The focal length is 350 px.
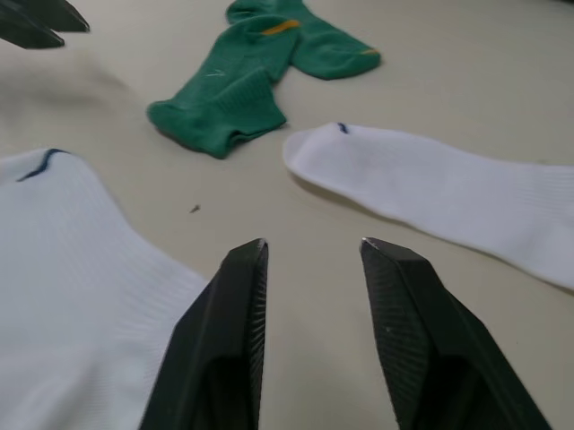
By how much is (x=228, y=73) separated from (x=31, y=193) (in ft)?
0.586

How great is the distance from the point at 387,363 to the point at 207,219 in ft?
0.468

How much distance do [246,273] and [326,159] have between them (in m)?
0.166

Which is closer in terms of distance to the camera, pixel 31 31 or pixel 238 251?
pixel 238 251

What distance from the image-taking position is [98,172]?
0.227m

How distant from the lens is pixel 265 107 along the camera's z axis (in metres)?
0.259

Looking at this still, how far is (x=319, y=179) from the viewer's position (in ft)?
0.709

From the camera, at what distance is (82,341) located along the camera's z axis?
148mm

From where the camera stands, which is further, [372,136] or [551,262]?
[372,136]

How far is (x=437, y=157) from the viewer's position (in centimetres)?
23.4

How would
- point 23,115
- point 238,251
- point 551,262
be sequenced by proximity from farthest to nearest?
point 23,115, point 551,262, point 238,251

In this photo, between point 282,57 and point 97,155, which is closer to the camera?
point 97,155

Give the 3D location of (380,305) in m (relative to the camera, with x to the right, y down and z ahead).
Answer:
(0.022, 0.022, 0.084)

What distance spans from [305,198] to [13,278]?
15.6 cm

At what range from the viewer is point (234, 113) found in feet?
0.845

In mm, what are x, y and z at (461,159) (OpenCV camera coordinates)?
(116, -35, 233)

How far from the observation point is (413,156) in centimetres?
23.5

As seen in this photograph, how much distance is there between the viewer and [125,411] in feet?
0.433

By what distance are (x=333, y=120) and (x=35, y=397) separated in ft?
0.763

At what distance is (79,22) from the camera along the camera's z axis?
0.267 meters

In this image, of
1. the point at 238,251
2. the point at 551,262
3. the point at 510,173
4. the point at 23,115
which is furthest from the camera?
the point at 23,115

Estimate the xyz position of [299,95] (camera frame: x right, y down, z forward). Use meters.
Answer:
(0.010, -0.097, 0.290)

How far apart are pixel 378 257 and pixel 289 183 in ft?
0.453
